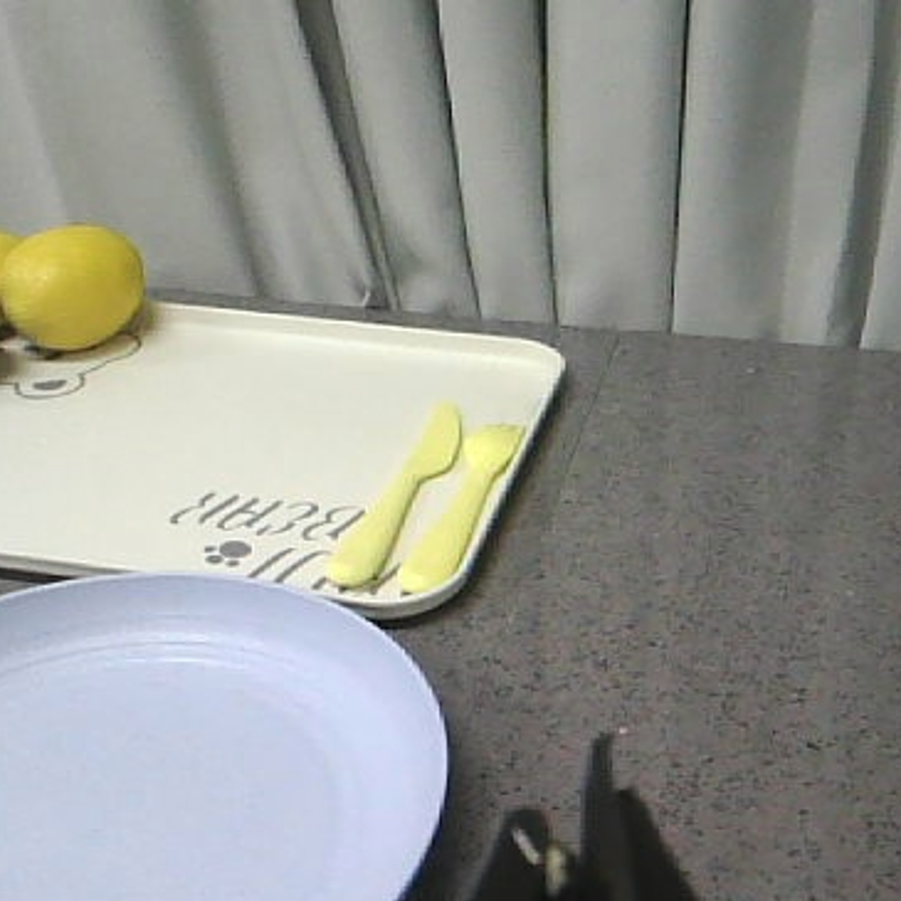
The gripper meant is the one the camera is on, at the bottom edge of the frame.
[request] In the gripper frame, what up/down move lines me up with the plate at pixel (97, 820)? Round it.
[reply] down: 15 centimeters
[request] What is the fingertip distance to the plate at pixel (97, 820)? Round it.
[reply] 32 centimeters
